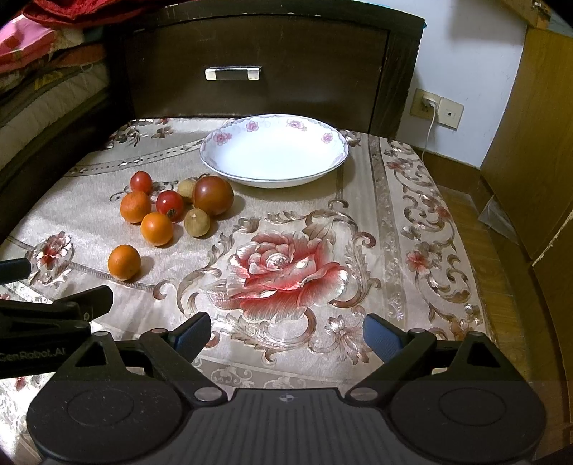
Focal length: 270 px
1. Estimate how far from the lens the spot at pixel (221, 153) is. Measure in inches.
roughly 12.5 in
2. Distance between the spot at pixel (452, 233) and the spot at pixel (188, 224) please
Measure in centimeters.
roughly 27.5 cm
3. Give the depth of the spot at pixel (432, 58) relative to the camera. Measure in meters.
roughly 0.518 m
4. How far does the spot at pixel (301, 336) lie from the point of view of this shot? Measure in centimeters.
roughly 17.9 cm
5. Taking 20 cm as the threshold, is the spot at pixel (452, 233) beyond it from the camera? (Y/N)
Y
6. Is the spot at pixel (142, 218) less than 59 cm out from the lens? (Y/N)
Y
